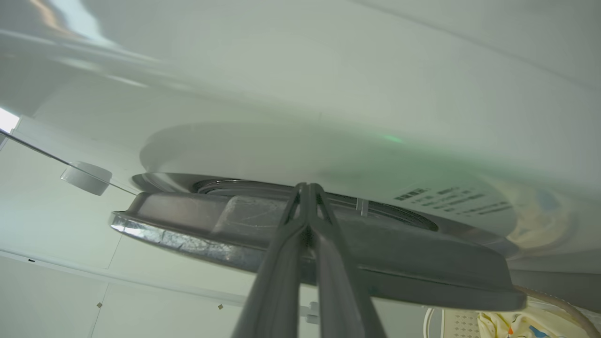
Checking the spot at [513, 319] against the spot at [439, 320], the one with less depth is the spot at [513, 319].
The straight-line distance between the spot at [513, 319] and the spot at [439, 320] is 0.123 metres.
